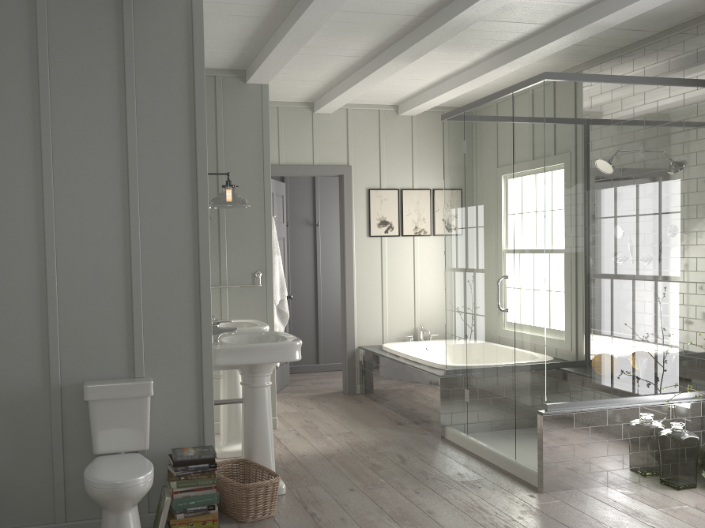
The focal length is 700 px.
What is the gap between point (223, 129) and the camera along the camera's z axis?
526 cm

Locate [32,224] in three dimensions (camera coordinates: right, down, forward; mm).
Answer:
(-1522, -190, 3207)

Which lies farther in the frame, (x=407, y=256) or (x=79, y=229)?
(x=407, y=256)

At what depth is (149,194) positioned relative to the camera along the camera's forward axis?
339 centimetres

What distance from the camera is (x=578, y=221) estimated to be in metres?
4.13

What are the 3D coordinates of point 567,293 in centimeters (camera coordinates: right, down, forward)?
(122, 17, 411)

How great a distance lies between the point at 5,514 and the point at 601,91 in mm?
3896

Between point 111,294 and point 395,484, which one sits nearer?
point 111,294

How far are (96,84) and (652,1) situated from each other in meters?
2.94

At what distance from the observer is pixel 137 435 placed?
3280mm

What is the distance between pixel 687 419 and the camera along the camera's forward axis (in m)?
4.35

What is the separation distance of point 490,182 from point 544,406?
1435 millimetres

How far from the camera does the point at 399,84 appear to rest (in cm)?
599

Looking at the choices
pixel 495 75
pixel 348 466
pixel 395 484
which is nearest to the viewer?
pixel 395 484

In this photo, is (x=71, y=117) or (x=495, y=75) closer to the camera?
(x=71, y=117)

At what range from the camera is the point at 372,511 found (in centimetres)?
371

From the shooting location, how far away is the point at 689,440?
162 inches

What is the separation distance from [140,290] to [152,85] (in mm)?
1017

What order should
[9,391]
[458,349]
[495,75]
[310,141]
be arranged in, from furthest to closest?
[310,141]
[495,75]
[458,349]
[9,391]

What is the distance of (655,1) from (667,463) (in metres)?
2.56

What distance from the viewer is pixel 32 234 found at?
10.5 ft

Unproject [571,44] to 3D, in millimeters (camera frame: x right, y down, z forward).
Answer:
(1394, -1409, 4688)

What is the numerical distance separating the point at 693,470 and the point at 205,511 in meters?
2.75
